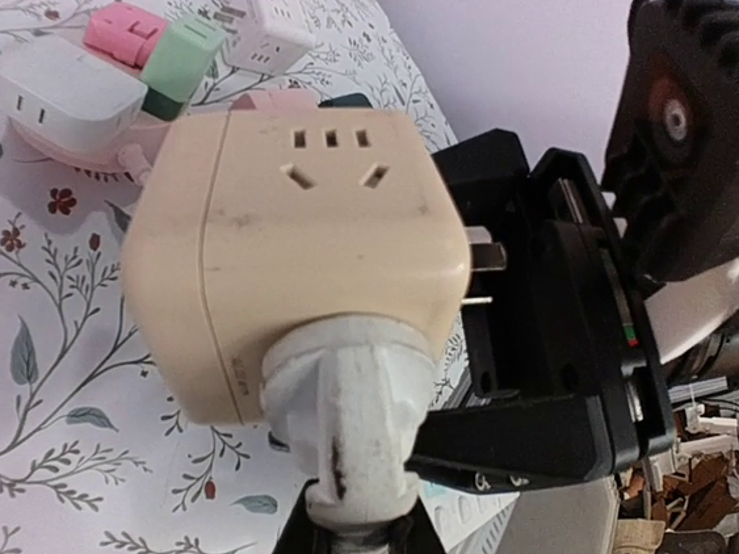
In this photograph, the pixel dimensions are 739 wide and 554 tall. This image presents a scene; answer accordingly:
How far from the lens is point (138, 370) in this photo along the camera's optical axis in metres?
0.208

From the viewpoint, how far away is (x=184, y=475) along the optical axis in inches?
8.16

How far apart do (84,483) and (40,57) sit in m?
0.197

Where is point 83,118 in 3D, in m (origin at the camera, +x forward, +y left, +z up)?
(0.142, 0.111, 0.061)

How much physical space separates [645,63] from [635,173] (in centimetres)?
2.2

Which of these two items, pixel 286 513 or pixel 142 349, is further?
pixel 286 513

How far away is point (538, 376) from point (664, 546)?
214.6 centimetres

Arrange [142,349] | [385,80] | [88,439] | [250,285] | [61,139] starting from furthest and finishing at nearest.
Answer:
[385,80] > [142,349] > [88,439] > [61,139] > [250,285]

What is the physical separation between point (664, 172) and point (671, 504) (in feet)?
15.654

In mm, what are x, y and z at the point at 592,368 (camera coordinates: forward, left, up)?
(100, -55, -23)

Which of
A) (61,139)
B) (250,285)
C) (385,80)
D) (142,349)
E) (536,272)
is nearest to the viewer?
(250,285)

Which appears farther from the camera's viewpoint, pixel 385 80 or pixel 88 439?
pixel 385 80

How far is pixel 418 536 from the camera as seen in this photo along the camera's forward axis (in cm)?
7.1

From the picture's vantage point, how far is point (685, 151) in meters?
0.060

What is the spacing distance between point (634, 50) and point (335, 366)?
0.257 ft

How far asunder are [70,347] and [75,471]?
0.061m

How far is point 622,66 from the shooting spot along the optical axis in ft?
1.702

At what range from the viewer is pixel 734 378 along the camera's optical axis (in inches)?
5.99

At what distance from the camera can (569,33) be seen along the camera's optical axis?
537 millimetres

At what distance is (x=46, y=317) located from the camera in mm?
177

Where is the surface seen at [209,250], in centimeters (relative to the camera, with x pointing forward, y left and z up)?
(6.6, 2.5, 0.4)

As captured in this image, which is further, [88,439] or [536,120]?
[536,120]

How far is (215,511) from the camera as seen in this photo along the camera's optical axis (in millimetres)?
213
